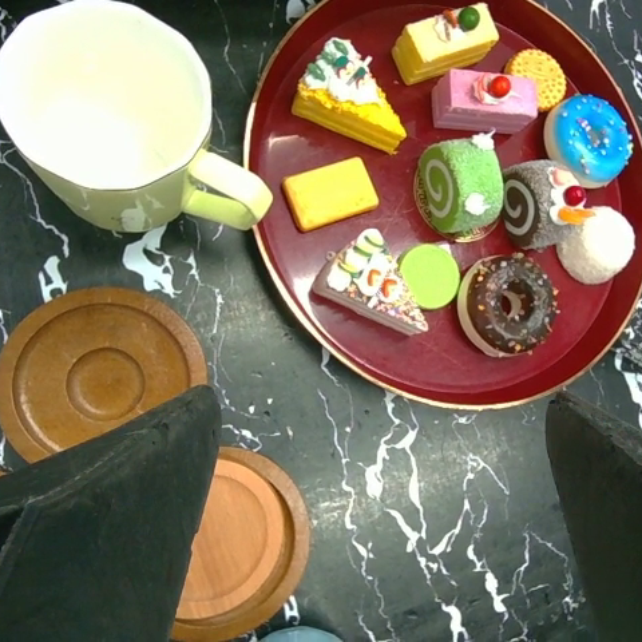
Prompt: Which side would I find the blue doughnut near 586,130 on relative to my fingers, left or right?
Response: To line up with the blue doughnut near 586,130, the gripper must shift right.

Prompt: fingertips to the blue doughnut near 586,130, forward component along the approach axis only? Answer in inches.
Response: Along the gripper's pointing direction, the blue doughnut near 586,130 lies ahead of the fingertips by 11.3 in.

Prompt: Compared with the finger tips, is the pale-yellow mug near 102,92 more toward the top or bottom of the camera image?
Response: The pale-yellow mug near 102,92 is nearer the top of the camera image than the finger tips.

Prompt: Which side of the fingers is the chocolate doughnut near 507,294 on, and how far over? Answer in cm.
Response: In the left-right direction, the chocolate doughnut near 507,294 is displaced from the claw by 8.4 cm right.

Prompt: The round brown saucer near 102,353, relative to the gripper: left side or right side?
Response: Relative to the gripper, the round brown saucer near 102,353 is on the left.

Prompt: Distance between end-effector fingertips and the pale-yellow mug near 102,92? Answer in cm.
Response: The separation between the fingertips and the pale-yellow mug near 102,92 measures 18.9 cm.

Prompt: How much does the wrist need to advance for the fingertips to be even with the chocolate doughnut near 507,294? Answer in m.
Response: Depth-wise, along the approach, the chocolate doughnut near 507,294 lies in front of the fingers by 0.191 m.

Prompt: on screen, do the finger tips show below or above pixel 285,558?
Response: In the image, the finger tips are above pixel 285,558.

